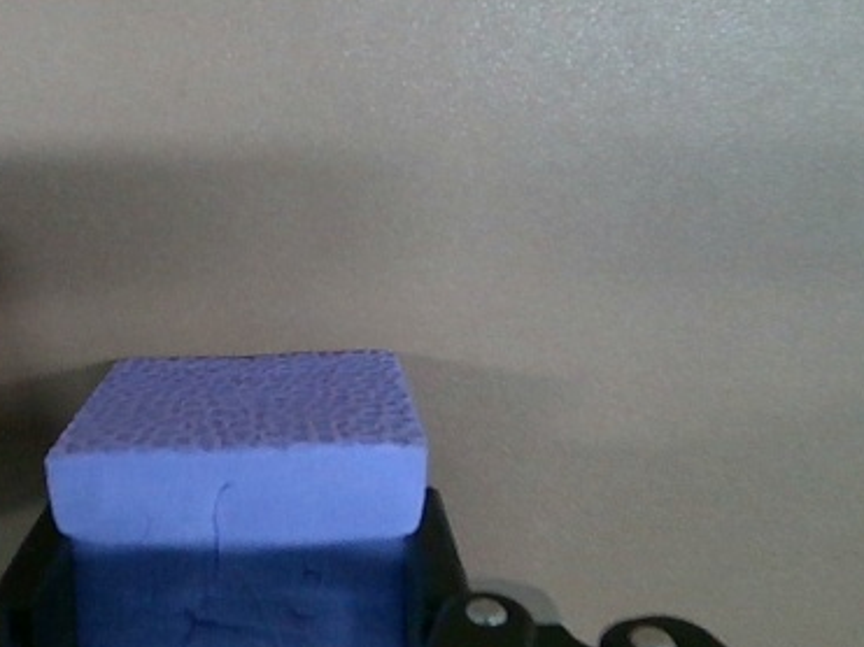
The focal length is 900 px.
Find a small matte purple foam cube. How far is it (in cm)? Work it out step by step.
Position in the image: (292, 448)
Edge pixels: (47, 458), (424, 445)
Apparent span = √((424 - 47)² + (458 - 445)²) = 377 px
Physical span ≈ 5.7 cm
Distance = focal length · physical span / apparent span = 900 · 5.7 / 377 = 13.6 cm
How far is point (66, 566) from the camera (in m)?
0.136
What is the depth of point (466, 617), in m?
0.113
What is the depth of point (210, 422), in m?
0.149
